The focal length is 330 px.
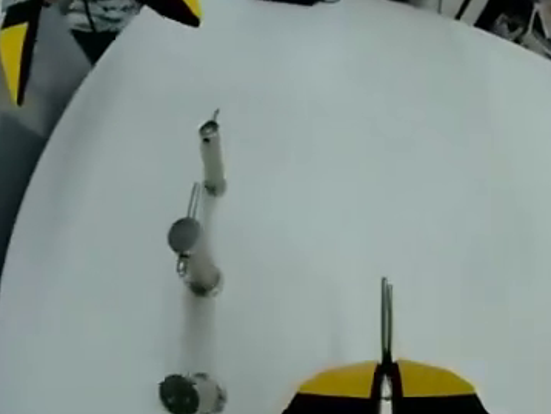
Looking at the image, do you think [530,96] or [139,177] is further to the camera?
[530,96]

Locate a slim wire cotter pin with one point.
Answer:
(385,313)

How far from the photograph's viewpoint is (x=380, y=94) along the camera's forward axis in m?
0.328

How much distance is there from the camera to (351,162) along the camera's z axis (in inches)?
10.78

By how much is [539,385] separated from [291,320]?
0.210m

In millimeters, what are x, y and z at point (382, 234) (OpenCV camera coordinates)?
(81, 21, 238)

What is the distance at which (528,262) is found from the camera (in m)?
0.229

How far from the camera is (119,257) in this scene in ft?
0.718

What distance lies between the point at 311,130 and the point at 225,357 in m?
0.202

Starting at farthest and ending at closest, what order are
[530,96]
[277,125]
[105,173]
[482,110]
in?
1. [530,96]
2. [482,110]
3. [277,125]
4. [105,173]

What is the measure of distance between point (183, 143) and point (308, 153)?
0.359ft

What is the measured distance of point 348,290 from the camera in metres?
0.215

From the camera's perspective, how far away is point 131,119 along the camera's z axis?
0.942ft

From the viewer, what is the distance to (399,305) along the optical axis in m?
0.210

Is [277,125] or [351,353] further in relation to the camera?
[277,125]

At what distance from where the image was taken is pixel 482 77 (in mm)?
385

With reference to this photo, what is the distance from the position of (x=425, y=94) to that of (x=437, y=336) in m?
0.275

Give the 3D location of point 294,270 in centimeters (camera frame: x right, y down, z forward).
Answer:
(1.2, 4.3, 22.1)
